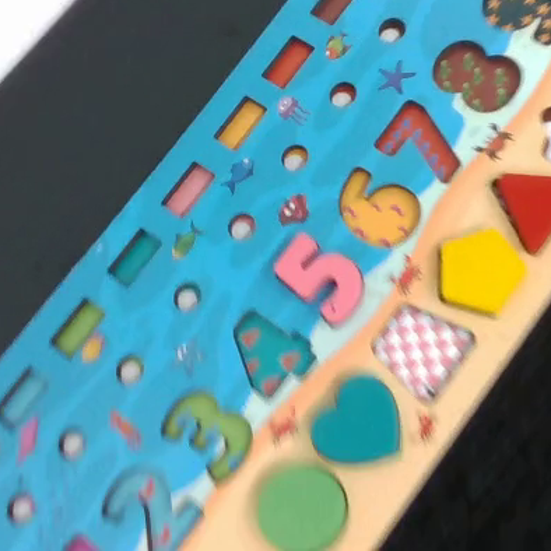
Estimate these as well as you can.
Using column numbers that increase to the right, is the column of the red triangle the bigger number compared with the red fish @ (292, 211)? Yes
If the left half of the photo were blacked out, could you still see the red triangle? Yes
